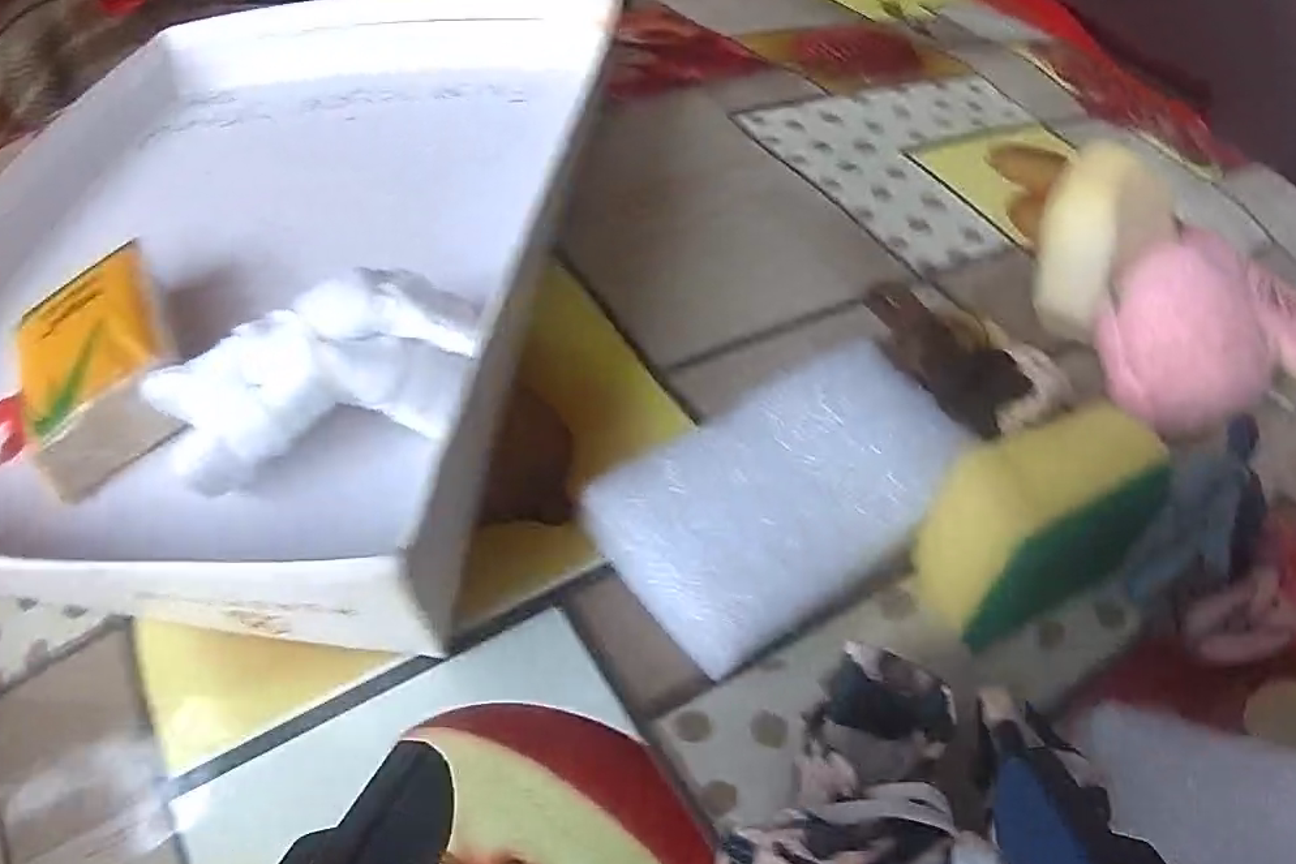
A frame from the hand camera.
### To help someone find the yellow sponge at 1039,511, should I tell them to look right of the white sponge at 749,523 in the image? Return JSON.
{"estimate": "yes"}

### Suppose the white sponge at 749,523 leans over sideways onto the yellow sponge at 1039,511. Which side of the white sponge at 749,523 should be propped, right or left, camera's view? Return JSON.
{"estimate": "right"}

